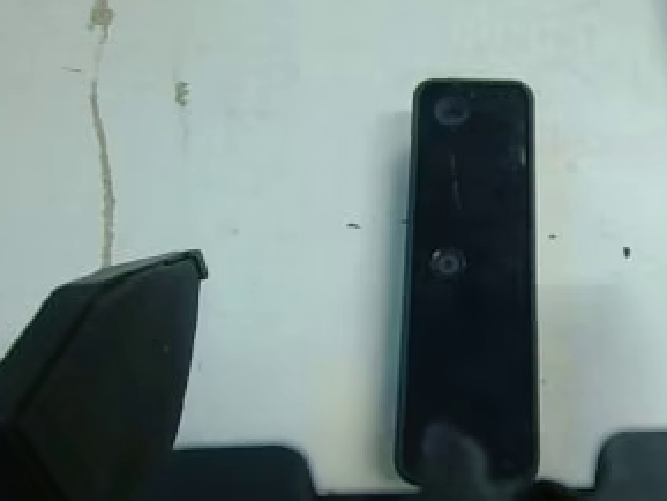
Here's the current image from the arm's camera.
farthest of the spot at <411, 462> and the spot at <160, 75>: the spot at <160, 75>
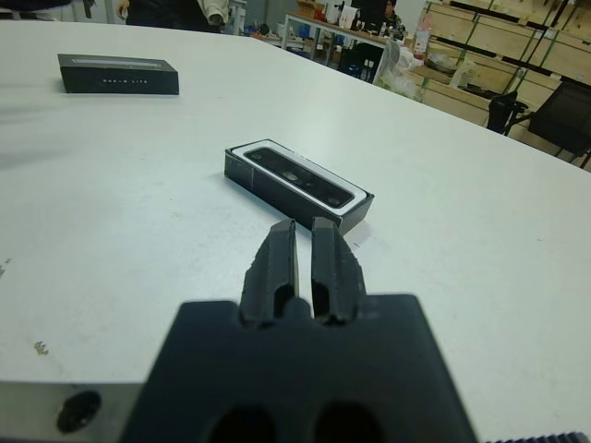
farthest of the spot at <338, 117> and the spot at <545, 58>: the spot at <545, 58>
